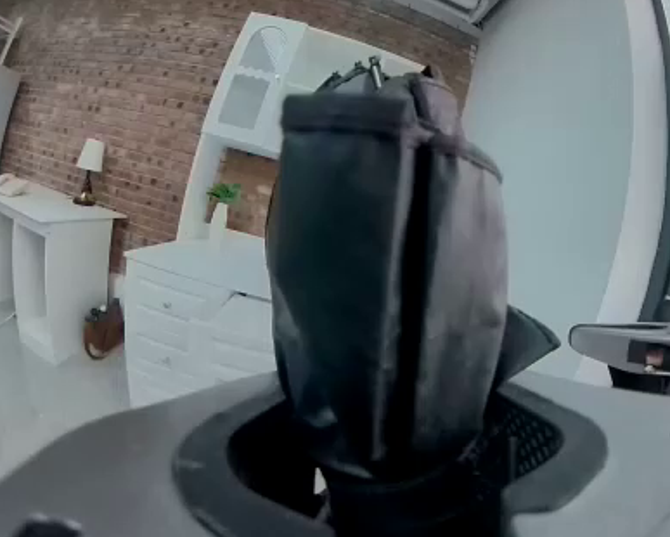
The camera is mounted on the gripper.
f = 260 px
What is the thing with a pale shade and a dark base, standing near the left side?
It is a table lamp.

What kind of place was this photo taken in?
An indoor room with furniture

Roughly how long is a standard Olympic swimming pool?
An Olympic swimming pool is 50 metres long.

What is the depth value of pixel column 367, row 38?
126.8 cm.

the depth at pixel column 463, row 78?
132.7 cm.

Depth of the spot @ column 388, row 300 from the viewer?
6.2 cm.

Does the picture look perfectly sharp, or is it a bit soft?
It is a bit soft, with fine details looking slightly blurred.

